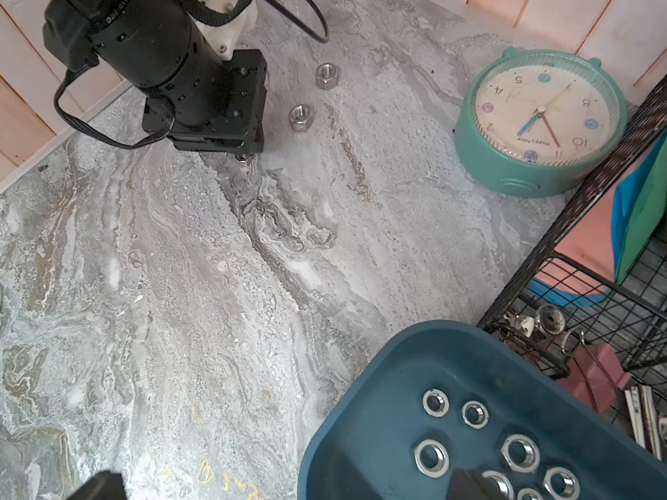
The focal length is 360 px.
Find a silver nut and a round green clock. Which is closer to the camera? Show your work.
Silver nut: at (328, 73), depth: about 40.5 cm
Round green clock: at (544, 108), depth: about 31.0 cm
Comparison: 31.0 < 40.5
Closer to the camera: round green clock
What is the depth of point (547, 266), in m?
0.267
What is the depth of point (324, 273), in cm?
32.7
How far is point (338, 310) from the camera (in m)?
0.314
